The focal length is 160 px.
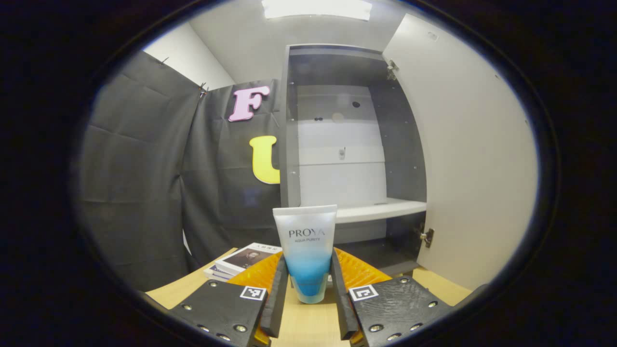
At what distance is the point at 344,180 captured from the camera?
616 millimetres

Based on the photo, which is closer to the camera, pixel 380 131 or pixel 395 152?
pixel 395 152

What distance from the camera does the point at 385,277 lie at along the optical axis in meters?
0.071

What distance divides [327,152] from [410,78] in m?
0.466

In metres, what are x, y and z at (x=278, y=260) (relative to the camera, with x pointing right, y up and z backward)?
(-0.025, -0.086, -0.114)

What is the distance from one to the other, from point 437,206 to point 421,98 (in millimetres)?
319

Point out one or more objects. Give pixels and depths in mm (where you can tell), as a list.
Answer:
- table (309,329)
- white shelf (381,210): 328 mm

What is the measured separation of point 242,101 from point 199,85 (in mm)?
575

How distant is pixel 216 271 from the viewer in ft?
1.263

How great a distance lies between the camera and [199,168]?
82.2 centimetres

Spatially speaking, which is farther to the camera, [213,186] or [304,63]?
[213,186]

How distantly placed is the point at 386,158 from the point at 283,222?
61.2cm

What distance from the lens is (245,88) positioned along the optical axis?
991 millimetres

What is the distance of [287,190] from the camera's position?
32.1 centimetres

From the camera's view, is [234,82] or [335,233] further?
[234,82]

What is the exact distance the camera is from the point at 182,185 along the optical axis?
779 mm

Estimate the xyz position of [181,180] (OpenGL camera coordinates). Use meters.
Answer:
(-0.846, -0.042, -0.776)

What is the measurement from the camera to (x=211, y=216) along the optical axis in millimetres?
803
